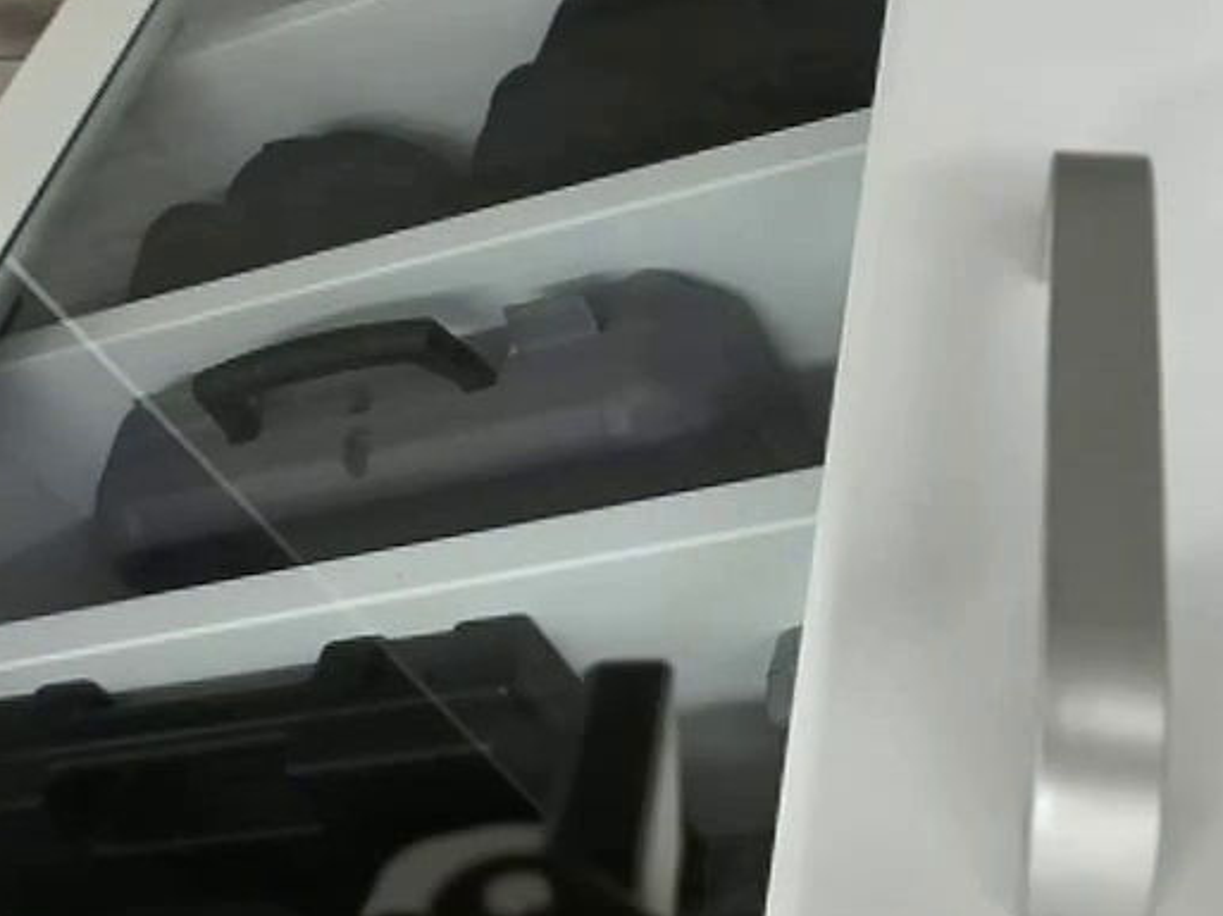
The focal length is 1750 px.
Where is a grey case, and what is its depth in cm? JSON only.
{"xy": [394, 432], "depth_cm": 78.7}
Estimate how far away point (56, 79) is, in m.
1.01
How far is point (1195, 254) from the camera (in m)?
0.25
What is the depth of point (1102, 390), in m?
0.20
